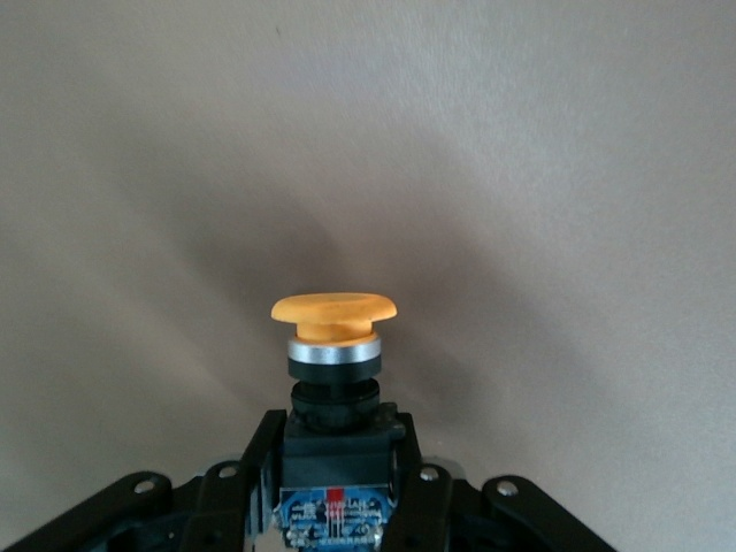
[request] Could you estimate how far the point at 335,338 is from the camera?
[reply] I'd estimate 13.0 centimetres.
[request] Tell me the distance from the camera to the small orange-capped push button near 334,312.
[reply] About 12.7 centimetres from the camera.
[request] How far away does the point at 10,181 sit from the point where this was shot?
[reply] Roughly 17.7 centimetres.
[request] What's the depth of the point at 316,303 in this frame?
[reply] It's about 12.9 centimetres away.
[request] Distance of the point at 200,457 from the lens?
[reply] Somewhere near 20.0 centimetres.
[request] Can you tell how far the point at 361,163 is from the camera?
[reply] 15.8 centimetres or so.
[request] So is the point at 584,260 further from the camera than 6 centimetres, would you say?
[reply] yes
